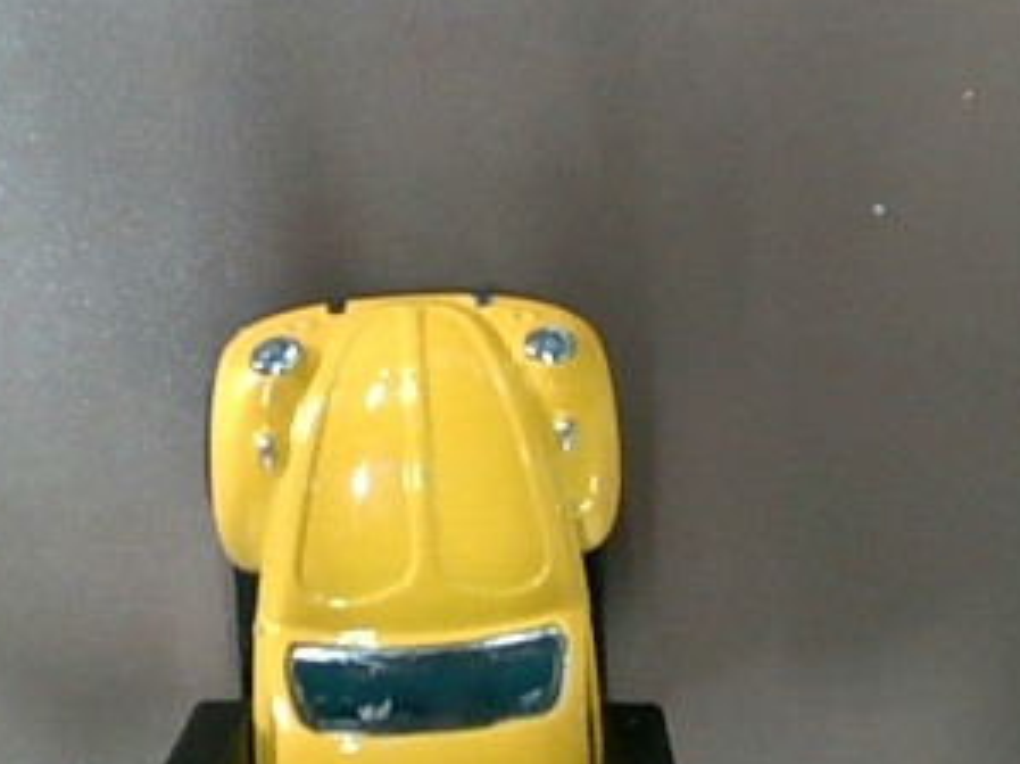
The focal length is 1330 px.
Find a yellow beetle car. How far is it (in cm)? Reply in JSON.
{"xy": [417, 445], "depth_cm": 14.0}
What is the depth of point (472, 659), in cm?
13.7
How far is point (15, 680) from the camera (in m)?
0.17
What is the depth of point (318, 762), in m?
0.14
